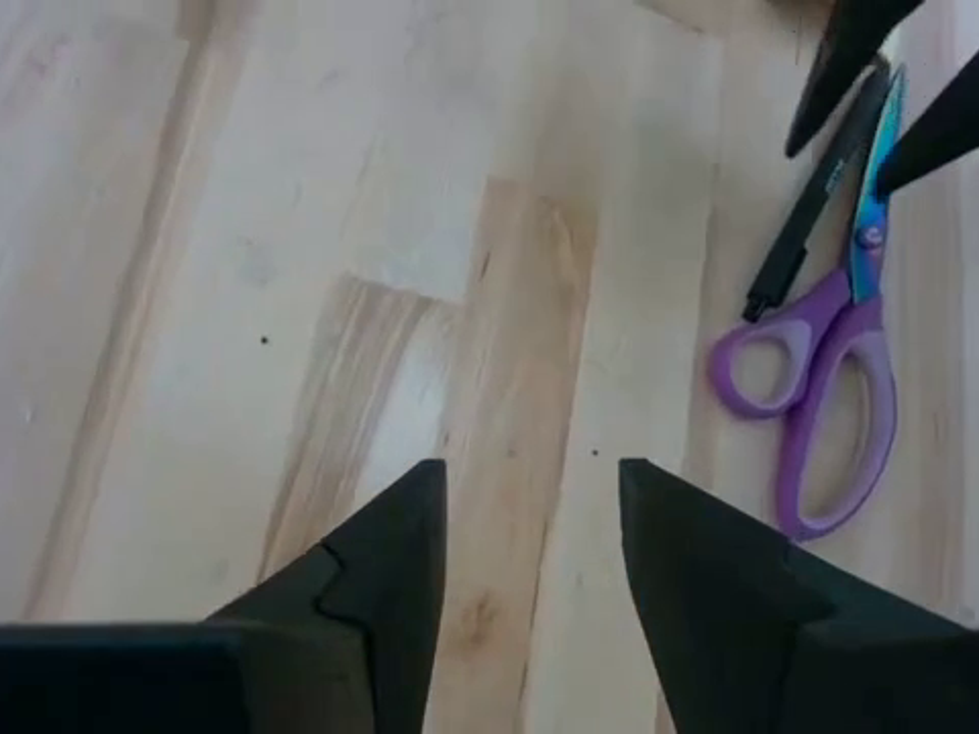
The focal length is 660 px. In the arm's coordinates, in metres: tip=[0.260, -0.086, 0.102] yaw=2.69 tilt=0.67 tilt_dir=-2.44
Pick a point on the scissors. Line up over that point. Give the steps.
Scissors: pixel (829, 329)
Going straight down, the gripper lands at: (410, 515)
Gap right in the image ≈ 0.157 m
Gap up in the image ≈ 0.070 m
Image right, in the arm's axes = (cos(yaw), sin(yaw)) = (cos(2.69), sin(2.69)) = (-0.900, 0.436)
Image up, in the arm's axes = (-sin(yaw), cos(yaw)) = (-0.436, -0.900)
Move = gap right × image right + gap up × image up = 0.157 × (-0.900, 0.436) + 0.070 × (-0.436, -0.900) = (-0.172, 0.005) m
Target = tip + move = (0.260, -0.086) + (-0.172, 0.005) = (0.088, -0.081) m
Distance to move = √((-0.172)² + 0.005²) = 0.172 m
Lined up before the move (within 0.02 m)? 0.172 ≥ 0.02, so no
